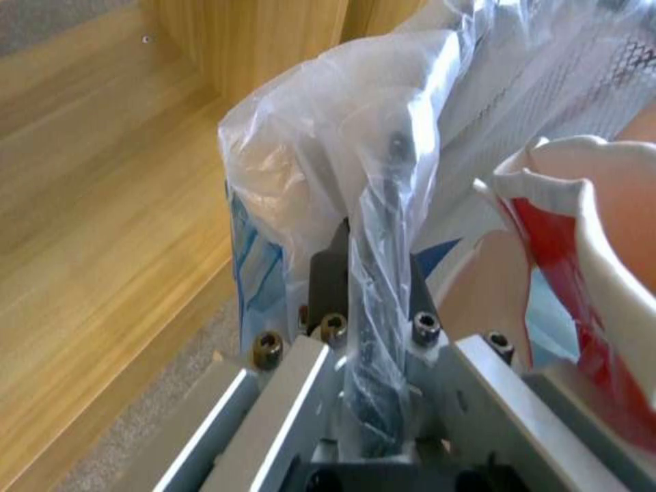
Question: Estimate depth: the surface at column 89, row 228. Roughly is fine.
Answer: 0.38 m

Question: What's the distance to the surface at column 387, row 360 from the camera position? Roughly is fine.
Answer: 0.09 m

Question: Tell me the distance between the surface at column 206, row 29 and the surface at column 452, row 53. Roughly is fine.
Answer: 0.46 m

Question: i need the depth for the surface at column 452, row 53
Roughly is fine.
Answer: 0.13 m

